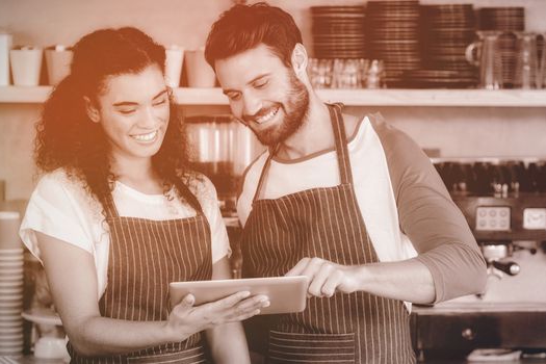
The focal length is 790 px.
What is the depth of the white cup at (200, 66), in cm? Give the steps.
Opposite edges: (200, 49), (200, 88)
Real size ~ 14.5 cm
Apparent size = 88 - 49 = 39 px
Depth = focal length * real size / apparent size = 790 * 14.5 / 39 = 293.7 cm
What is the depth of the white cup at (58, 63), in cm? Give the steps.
Opposite edges: (56, 44), (56, 84)
Real size ~ 14.7 cm
Apparent size = 84 - 44 = 40 px
Depth = focal length * real size / apparent size = 790 * 14.7 / 40 = 290.3 cm
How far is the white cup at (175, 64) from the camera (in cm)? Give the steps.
Opposite edges: (175, 45), (171, 87)
Real size ~ 15.4 cm
Apparent size = sqrt((175 - 171)**2 + (87 - 45)**2) = 42 px
Depth = focal length * real size / apparent size = 790 * 15.4 / 42 = 289.7 cm
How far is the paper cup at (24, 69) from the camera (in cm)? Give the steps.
Opposite edges: (26, 46), (26, 86)
Real size ~ 14.7 cm
Apparent size = 86 - 46 = 40 px
Depth = focal length * real size / apparent size = 790 * 14.7 / 40 = 290.3 cm
